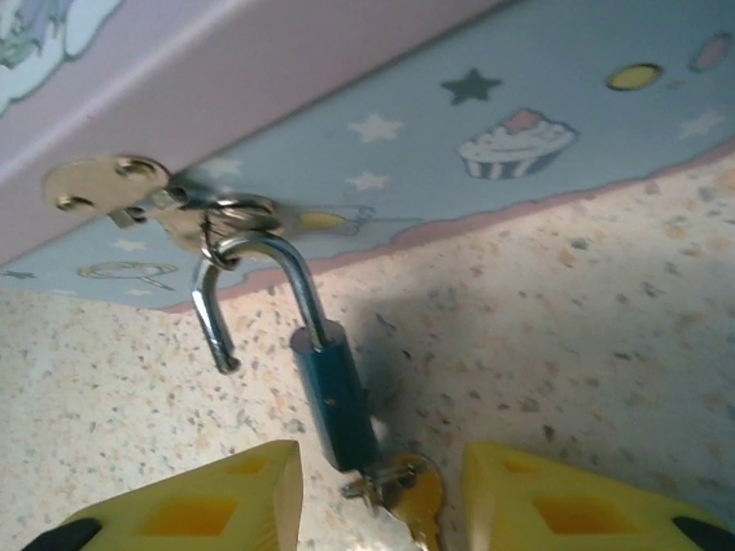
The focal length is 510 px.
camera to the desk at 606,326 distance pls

9.0 centimeters

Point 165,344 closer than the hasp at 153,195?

no

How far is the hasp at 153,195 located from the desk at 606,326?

7.9 centimeters

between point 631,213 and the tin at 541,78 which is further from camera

point 631,213

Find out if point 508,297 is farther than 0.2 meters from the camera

no

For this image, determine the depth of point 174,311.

16.1 centimeters

